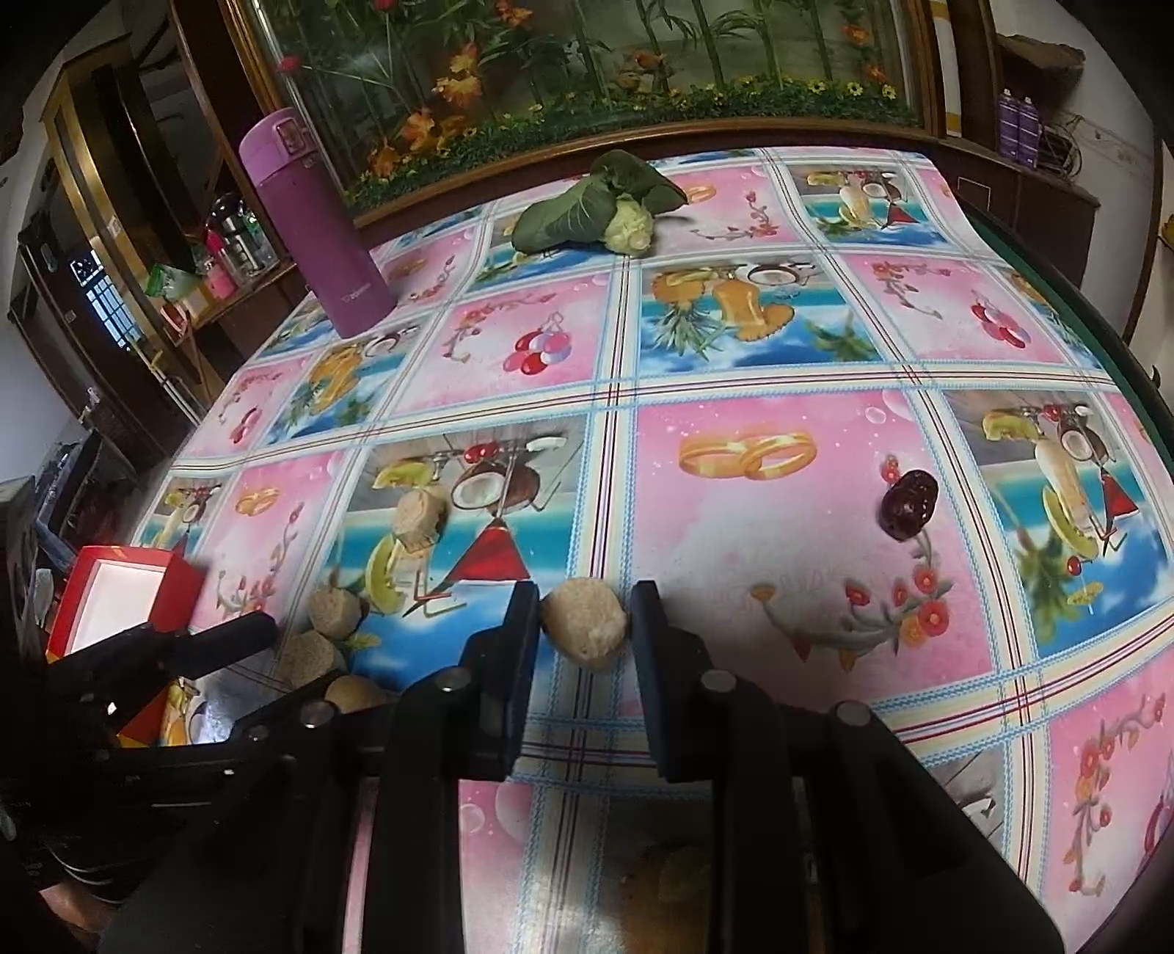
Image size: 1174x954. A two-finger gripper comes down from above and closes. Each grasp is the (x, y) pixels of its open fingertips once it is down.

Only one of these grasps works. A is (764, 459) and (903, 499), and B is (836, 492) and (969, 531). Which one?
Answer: B

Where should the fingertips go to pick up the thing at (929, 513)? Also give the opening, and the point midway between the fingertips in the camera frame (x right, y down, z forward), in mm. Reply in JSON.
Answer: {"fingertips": [[858, 484], [951, 542]], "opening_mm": 42, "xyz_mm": [112, 10, 127]}

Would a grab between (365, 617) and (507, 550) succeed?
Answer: No

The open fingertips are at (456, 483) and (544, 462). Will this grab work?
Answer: No

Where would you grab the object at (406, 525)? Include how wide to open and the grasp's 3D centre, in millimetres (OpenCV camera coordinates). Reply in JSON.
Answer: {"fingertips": [[385, 533], [464, 519]], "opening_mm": 40, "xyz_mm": [-67, 18, 182]}

